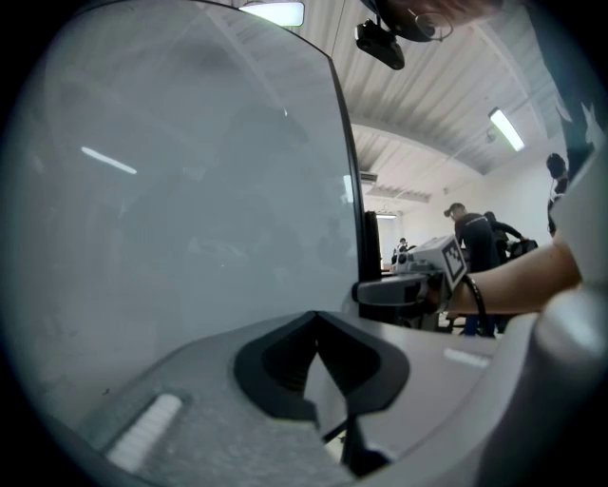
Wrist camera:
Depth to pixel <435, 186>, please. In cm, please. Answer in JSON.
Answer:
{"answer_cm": 256.3}
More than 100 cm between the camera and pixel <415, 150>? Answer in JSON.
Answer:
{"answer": true}
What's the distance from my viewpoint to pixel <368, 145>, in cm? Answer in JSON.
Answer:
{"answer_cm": 174.4}
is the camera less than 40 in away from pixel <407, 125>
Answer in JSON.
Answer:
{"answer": false}
